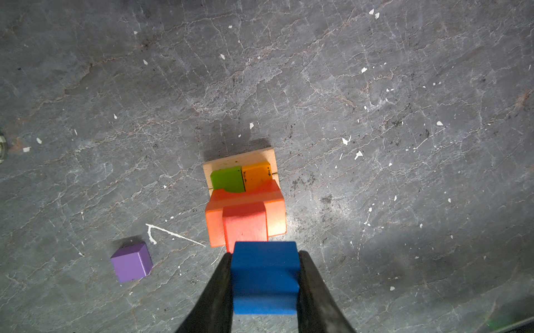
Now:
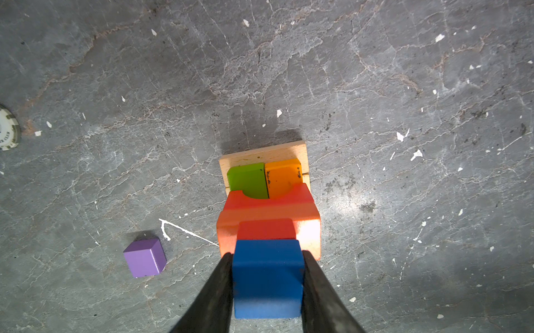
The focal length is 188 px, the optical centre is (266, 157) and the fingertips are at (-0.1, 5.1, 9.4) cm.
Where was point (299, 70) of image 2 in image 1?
[265, 92]
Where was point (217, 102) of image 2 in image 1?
[200, 118]
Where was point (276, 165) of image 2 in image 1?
[250, 166]
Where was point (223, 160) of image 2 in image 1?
[206, 165]
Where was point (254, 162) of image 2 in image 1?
[233, 166]
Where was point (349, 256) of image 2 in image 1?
[316, 243]
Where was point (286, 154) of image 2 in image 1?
[259, 158]
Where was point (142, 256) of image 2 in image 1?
[130, 260]
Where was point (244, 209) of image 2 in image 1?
[226, 200]
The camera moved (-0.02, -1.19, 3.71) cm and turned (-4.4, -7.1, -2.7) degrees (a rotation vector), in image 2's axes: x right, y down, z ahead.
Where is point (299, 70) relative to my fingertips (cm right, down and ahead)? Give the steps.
Match in image 1: (265, 92)
Lens distortion: small
Corrected for the turn = (265, 92) rotated by (4.4, 7.1, 2.7) degrees = (292, 75)
Disparity in x = 292 - 299 = -7 px, too small to triangulate
Depth ≈ 15.4 cm
Right of the camera ≈ 2.7 cm
Down from the camera ≈ -6.7 cm
Offset = (right, down, depth) - fingertips = (2.7, -6.7, 15.4) - (-0.1, 5.1, 9.4) = (2.8, -11.8, 6.0) cm
If I closed now, would that point be between the fingertips? no
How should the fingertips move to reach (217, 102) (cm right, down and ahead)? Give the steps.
Match in image 1: (200, 118)
Lens distortion: small
Corrected for the turn = (200, 118) rotated by (4.4, 7.1, 2.7) degrees = (226, 102)
Disparity in x = 226 - 217 = 9 px, too small to triangulate
Depth ≈ 16.0 cm
Right of the camera ≈ -4.2 cm
Down from the camera ≈ -4.4 cm
Offset = (right, down, depth) - fingertips = (-4.2, -4.4, 16.0) - (-0.1, 5.1, 9.4) = (-4.1, -9.5, 6.6) cm
If I closed now, would that point be between the fingertips? no
